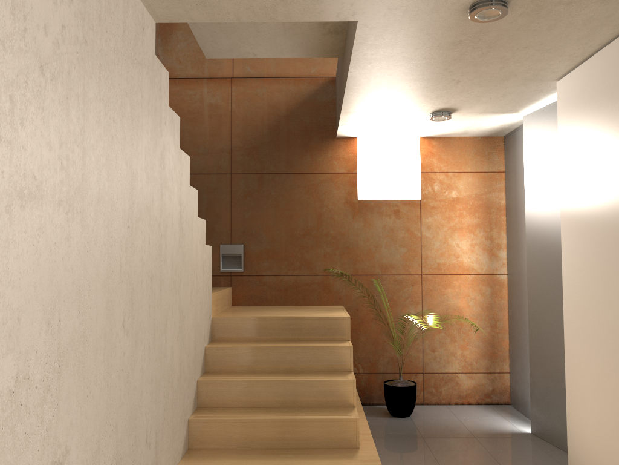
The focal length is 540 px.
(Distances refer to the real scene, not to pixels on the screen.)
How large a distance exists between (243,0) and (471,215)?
3358 mm

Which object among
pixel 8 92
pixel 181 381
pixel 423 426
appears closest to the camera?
pixel 8 92

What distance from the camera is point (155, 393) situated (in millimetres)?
2606

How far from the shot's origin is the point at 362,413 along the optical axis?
4009mm

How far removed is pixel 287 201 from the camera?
5.11m

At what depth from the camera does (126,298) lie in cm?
222

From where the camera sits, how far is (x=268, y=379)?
3.56m

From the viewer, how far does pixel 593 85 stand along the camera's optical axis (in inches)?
120

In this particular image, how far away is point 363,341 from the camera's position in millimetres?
5036

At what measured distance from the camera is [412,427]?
4351 mm

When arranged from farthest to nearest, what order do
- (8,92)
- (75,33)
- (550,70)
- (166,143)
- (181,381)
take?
1. (550,70)
2. (181,381)
3. (166,143)
4. (75,33)
5. (8,92)

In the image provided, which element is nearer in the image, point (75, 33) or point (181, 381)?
point (75, 33)

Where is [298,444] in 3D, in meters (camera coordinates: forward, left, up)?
(3.27, 0.06, -1.29)

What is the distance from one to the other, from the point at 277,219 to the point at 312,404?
2035 millimetres

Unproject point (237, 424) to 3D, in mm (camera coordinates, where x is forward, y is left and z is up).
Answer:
(3284, 443, -1176)

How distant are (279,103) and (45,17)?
3691 mm

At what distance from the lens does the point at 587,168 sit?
3140 millimetres

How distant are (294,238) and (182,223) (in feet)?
6.63

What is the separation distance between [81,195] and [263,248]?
3325mm

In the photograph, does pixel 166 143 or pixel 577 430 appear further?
pixel 577 430

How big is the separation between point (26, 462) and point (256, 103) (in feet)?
13.7

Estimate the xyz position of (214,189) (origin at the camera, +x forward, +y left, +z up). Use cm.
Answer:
(512, 90, 41)

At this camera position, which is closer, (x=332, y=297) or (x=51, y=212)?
(x=51, y=212)
